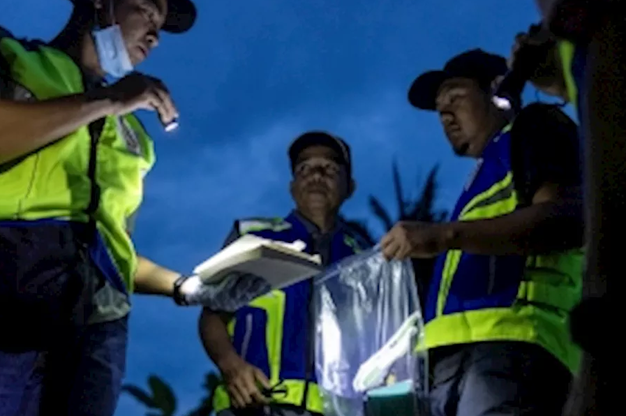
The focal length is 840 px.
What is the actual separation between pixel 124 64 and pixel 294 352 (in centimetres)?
137

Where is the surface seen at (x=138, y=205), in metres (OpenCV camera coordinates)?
(-0.47, -0.01, 2.27)

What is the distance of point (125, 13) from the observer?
235 centimetres

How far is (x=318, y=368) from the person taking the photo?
313 cm

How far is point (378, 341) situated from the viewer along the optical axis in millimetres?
2986

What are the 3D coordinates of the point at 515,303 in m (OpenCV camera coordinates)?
(0.57, 0.27, 2.36)

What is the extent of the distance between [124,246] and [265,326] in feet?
4.05

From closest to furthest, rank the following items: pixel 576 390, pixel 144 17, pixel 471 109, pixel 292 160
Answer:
1. pixel 576 390
2. pixel 144 17
3. pixel 471 109
4. pixel 292 160

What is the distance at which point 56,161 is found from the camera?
1.96m

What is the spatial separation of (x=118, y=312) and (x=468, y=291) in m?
1.02

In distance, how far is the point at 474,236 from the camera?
2387 millimetres

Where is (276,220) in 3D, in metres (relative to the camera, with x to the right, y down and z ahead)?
(-0.16, 0.05, 3.62)

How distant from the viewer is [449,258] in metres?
2.65

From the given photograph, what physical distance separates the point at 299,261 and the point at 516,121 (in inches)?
32.3

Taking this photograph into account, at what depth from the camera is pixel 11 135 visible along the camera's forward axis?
1.82m

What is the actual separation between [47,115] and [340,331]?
1625 millimetres

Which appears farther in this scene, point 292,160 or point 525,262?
point 292,160

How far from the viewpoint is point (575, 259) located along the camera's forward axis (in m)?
2.51

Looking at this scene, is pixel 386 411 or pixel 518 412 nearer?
pixel 518 412

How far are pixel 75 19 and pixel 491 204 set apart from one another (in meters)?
1.36

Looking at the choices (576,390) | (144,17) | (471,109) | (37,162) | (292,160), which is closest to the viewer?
(576,390)

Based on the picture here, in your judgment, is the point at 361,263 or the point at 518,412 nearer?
the point at 518,412

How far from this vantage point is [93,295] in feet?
6.50
